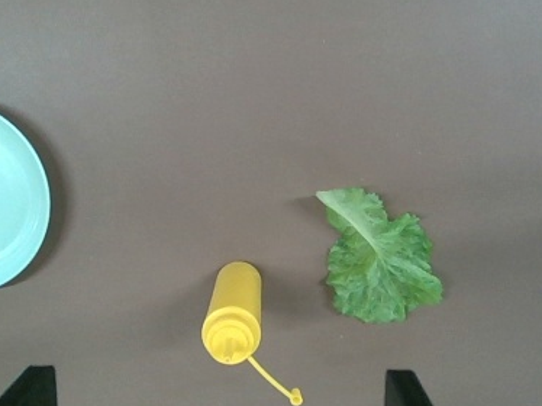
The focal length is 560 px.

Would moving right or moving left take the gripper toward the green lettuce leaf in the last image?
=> right
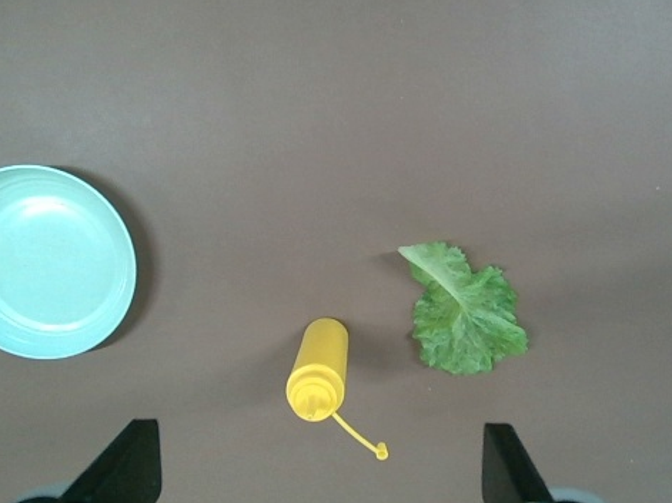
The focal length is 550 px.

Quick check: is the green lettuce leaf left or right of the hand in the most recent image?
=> right
